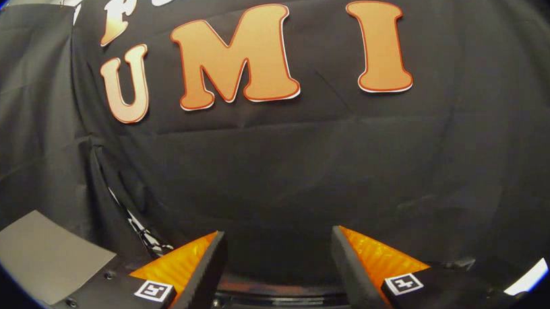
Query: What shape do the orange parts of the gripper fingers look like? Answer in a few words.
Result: Roughly triangular
Query: The surface at <383, 199> and the surface at <300, 13>: which one is nearer to the camera?
Result: surface at <300, 13>
Query: Farther one, the surface at <441, 149> or the surface at <151, 272>?
Result: surface at <441, 149>
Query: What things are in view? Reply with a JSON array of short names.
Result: ["black cloth", "orange cutout letters", "gripper fingers with orange parts", "black and white square markers"]
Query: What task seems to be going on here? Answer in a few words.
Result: Unclear; the gripper looks empty
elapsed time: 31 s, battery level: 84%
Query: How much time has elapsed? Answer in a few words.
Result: 31 s
